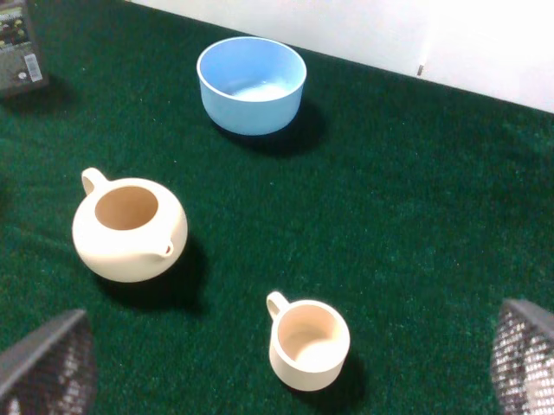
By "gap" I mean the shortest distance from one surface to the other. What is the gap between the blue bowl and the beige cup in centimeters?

20

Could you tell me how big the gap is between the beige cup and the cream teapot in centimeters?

8

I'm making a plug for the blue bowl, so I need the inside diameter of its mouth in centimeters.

11

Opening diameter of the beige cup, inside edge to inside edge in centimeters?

5

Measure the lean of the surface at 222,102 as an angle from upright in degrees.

8

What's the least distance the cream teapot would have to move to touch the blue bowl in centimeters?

13

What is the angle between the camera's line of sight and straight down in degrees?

41

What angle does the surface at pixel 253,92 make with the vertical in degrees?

80

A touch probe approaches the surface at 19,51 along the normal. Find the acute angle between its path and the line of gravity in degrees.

89

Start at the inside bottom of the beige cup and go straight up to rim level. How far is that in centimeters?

4

